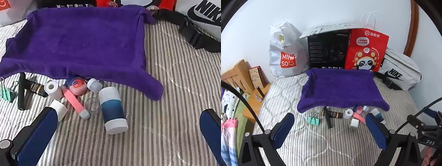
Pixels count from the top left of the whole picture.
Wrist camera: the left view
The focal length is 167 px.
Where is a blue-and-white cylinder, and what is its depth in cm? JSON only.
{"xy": [113, 109], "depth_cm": 25.5}
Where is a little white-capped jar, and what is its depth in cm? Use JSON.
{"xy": [93, 84], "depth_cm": 30.0}
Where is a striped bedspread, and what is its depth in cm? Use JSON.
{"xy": [152, 148], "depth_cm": 24.2}
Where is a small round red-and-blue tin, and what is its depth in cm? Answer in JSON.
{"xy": [76, 84], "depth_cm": 29.8}
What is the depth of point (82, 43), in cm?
39.3
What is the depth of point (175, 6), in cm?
46.1
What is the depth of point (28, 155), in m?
0.060
